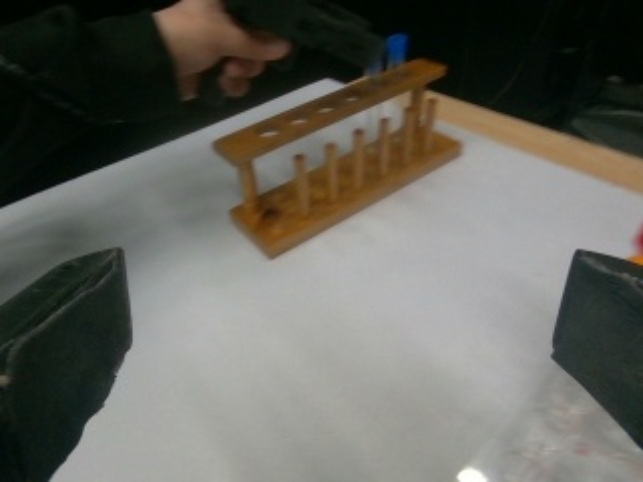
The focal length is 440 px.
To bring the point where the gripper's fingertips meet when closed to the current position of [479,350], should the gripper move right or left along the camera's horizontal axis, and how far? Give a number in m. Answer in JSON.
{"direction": "right", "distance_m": 0.098}

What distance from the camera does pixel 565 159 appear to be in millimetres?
481

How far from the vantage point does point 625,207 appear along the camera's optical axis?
0.384 meters

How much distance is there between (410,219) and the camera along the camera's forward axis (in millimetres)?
389

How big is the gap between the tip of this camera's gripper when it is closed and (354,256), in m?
0.247

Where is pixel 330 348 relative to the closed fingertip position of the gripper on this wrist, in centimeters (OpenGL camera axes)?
(0.3, -6.5, -18.0)

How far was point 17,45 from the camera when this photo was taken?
25.4 centimetres

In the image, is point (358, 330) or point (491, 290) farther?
point (491, 290)

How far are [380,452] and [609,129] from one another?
1862mm

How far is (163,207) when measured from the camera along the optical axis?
1.395 feet

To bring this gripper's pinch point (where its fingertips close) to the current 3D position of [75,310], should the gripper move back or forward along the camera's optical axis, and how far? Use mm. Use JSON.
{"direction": "back", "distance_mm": 47}

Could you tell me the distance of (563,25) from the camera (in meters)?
1.405

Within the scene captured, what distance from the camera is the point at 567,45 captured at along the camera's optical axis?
1508mm

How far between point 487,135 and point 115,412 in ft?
1.571

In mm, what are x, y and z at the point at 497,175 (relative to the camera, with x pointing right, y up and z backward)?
(169, 63, -432)

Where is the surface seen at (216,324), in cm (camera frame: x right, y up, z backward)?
(-7.6, -6.0, -31.2)

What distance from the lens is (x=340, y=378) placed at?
0.275 m

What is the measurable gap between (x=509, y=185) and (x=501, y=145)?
0.250 feet

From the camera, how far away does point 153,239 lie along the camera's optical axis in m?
0.389

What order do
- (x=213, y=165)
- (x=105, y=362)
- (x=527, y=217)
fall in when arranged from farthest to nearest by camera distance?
(x=213, y=165) → (x=527, y=217) → (x=105, y=362)

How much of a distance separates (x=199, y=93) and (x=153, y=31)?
64mm

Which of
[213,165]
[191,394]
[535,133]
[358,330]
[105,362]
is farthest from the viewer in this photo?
[535,133]

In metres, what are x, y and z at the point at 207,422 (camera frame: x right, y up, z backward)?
(-0.068, -0.109, -0.257)

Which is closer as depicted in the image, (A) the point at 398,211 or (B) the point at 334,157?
(B) the point at 334,157

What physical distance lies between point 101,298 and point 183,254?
1.011 ft

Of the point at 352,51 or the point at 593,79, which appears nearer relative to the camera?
the point at 352,51

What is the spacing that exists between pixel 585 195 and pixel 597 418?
0.222m
